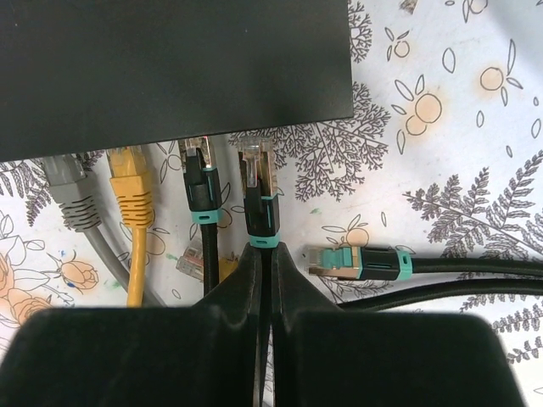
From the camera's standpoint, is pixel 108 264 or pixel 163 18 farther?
pixel 108 264

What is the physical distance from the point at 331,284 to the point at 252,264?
0.191ft

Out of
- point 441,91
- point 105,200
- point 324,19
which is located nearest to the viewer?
point 324,19

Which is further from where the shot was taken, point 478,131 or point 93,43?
point 478,131

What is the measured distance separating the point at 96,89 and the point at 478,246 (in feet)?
0.535

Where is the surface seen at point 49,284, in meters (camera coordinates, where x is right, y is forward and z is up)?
(-0.114, 0.168, -0.039)

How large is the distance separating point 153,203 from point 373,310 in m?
0.111

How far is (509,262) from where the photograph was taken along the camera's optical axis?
143mm

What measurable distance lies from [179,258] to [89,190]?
0.160 ft

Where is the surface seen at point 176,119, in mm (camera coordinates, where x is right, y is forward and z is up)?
(-32, 112, 30)

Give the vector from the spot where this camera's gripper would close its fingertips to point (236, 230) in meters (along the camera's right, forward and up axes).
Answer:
(-0.015, 0.001, 0.009)

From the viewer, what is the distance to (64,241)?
0.160m

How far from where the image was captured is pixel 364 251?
0.144 meters

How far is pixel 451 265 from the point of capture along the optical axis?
143 millimetres

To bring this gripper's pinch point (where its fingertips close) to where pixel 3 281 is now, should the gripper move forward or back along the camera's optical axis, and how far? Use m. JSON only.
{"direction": "forward", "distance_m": 0.021}

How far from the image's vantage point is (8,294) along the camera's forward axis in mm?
173

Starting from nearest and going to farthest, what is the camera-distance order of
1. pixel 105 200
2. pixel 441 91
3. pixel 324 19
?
pixel 324 19 < pixel 441 91 < pixel 105 200

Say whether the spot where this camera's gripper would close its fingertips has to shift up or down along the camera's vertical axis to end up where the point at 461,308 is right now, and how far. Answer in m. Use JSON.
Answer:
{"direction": "down", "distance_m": 0.028}

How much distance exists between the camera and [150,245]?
0.513 feet

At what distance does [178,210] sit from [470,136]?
125 mm

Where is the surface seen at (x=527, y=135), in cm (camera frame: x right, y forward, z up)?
(9.9, 12.8, 2.8)

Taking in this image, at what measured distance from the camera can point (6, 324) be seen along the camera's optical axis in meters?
0.179

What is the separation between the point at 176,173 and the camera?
0.144 meters

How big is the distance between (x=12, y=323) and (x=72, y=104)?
13.8 centimetres

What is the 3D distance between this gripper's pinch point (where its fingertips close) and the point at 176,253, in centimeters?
4.4

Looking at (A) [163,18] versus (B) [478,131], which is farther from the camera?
(B) [478,131]

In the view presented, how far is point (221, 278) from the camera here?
0.481 feet
